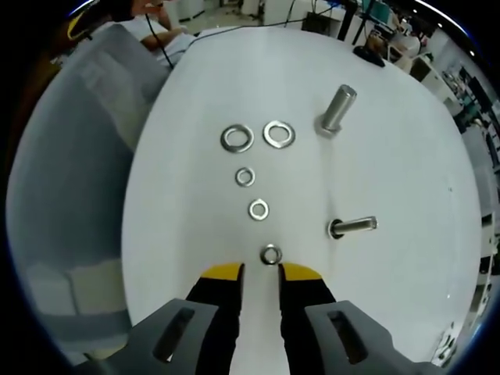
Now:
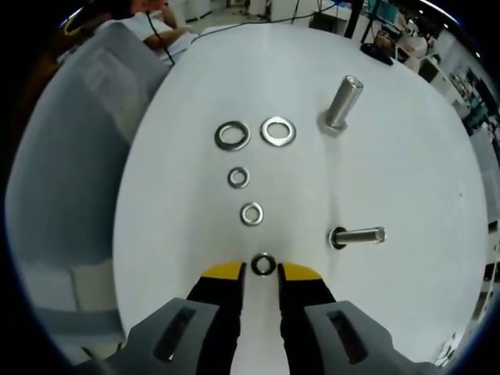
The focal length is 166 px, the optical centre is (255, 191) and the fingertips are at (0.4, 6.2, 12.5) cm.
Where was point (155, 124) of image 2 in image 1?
[158, 127]
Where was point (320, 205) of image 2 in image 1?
[319, 200]
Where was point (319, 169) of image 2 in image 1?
[317, 168]
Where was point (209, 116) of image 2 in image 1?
[211, 119]
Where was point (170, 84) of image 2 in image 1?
[172, 87]
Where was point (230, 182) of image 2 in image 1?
[237, 181]
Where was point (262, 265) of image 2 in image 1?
[270, 255]
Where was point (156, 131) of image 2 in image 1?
[161, 134]
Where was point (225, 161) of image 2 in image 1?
[231, 162]
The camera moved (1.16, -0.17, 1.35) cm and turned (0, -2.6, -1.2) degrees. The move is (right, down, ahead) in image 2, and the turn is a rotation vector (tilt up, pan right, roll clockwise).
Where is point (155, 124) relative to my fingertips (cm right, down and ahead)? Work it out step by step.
In image 1: (158, 127)
Lens distortion: too large to triangulate
Estimated depth ≈ 16.2 cm
Right of the camera ≈ -12.1 cm
Down from the camera ≈ -8.0 cm
From the fingertips = (right, down, depth) - fingertips = (-12.1, -8.0, 16.2) - (0.4, 6.2, 12.5) = (-12.5, -14.2, 3.7) cm
If I closed now, would that point be between the fingertips? no
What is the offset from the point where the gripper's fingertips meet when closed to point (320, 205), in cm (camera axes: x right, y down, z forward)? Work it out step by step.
In image 1: (319, 200)
Lens distortion: small
Without the rotation = (319, 200) rotated by (0, 2.6, 1.2) degrees = (328, 202)
Parallax in x = 328 - 320 = 8 px, too small to triangulate
Estimated depth ≈ 13.3 cm
Right of the camera ≈ 5.5 cm
Down from the camera ≈ 1.2 cm
From the fingertips = (right, down, depth) - fingertips = (5.5, 1.2, 13.3) - (0.4, 6.2, 12.5) = (5.1, -5.0, 0.8) cm
If I closed now, would that point be between the fingertips? no
